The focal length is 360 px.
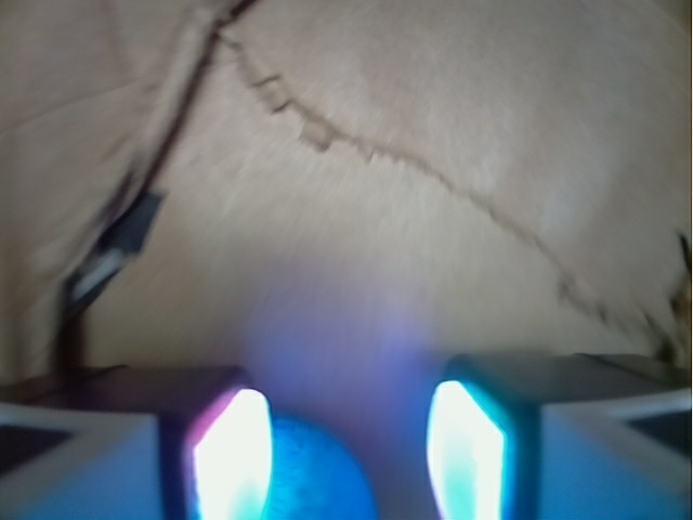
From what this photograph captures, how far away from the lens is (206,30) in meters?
0.063

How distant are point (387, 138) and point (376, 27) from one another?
21 mm

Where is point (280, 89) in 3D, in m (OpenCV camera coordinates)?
(-0.009, -0.032, 0.065)

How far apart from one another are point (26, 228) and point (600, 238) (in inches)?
4.41

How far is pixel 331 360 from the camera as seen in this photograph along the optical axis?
0.069 metres

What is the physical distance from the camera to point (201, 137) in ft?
0.211

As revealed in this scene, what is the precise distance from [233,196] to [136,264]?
22 mm

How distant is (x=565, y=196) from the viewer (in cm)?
6.8

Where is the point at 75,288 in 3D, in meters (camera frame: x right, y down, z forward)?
(-0.048, 0.004, 0.065)

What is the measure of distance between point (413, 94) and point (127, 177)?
5.5 cm

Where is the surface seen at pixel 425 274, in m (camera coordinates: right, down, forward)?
(0.018, 0.002, 0.069)

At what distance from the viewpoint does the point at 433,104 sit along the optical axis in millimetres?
66

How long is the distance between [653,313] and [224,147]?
0.093 metres

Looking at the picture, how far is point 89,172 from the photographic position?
63 millimetres

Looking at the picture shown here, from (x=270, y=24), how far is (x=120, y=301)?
5.9 cm

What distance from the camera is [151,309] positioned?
0.066 metres

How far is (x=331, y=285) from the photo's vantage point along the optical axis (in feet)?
0.224

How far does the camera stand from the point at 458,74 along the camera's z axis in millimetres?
66
